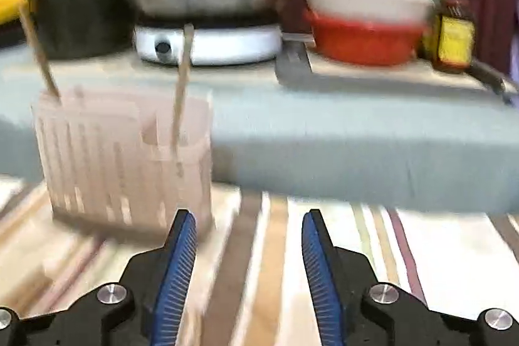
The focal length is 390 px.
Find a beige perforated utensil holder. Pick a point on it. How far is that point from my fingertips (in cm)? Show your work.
Where the fingertips would meet: pixel (252, 232), depth ≈ 12.9 cm
Beige perforated utensil holder: pixel (111, 166), depth ≈ 34.3 cm
Ahead = object depth - fingertip depth = 34.3 - 12.9 = 21.4 cm
Right of the fingertips ≈ -13.0 cm
Down from the fingertips ≈ 0.1 cm
Total distance = √(ahead² + right² + down²) = √(21.4² + (-13.0)² + 0.1²) = 25.0 cm
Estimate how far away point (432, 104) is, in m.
0.514
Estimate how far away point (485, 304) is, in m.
0.275
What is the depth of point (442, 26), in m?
0.558
